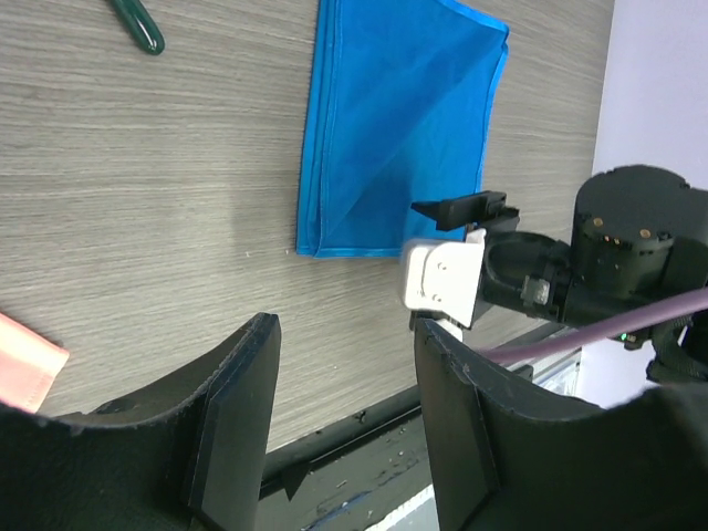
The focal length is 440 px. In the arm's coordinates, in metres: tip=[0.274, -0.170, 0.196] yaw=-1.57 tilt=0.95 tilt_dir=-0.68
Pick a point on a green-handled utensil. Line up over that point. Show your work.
Green-handled utensil: at (144, 28)
Spot straight below the gripper: (163, 255)
Gap right in the image: about -0.005 m
Gap up in the image: about 0.134 m
Image right, in the arm's axes = (cos(yaw), sin(yaw)) = (cos(-1.57), sin(-1.57)) = (0.001, -1.000)
Image up, in the arm's axes = (-sin(yaw), cos(yaw)) = (1.000, 0.001)
Move = gap right * image right + gap up * image up = -0.005 * (0.001, -1.000) + 0.134 * (1.000, 0.001) = (0.134, 0.005) m
New position = tip + move = (0.274, -0.170) + (0.134, 0.005) = (0.408, -0.165) m
Length of the move = sqrt(0.134^2 + 0.005^2) = 0.134 m
Lined up before the move (within 0.02 m)? 0.134 >= 0.02, so no
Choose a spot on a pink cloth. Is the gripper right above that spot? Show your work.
Pink cloth: at (30, 362)
Spot straight below the gripper: (163, 255)
Gap right in the image: about -0.078 m
Gap up in the image: about -0.047 m
Image right, in the arm's axes = (cos(yaw), sin(yaw)) = (cos(-1.57), sin(-1.57)) = (0.001, -1.000)
Image up, in the arm's axes = (-sin(yaw), cos(yaw)) = (1.000, 0.001)
Move = gap right * image right + gap up * image up = -0.078 * (0.001, -1.000) + (-0.047) * (1.000, 0.001) = (-0.047, 0.078) m
New position = tip + move = (0.274, -0.170) + (-0.047, 0.078) = (0.227, -0.092) m
Length of the move = sqrt((-0.047)^2 + 0.078^2) = 0.091 m
Lined up (within 0.02 m)? 0.091 >= 0.02, so no
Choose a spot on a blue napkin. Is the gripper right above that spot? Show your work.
Blue napkin: at (406, 72)
Spot straight below the gripper: (163, 255)
Gap right in the image: about 0.223 m
Gap up in the image: about 0.147 m
Image right, in the arm's axes = (cos(yaw), sin(yaw)) = (cos(-1.57), sin(-1.57)) = (0.001, -1.000)
Image up, in the arm's axes = (-sin(yaw), cos(yaw)) = (1.000, 0.001)
Move = gap right * image right + gap up * image up = 0.223 * (0.001, -1.000) + 0.147 * (1.000, 0.001) = (0.147, -0.223) m
New position = tip + move = (0.274, -0.170) + (0.147, -0.223) = (0.421, -0.393) m
Length of the move = sqrt(0.147^2 + (-0.223)^2) = 0.267 m
Lined up (within 0.02 m)? 0.267 >= 0.02, so no
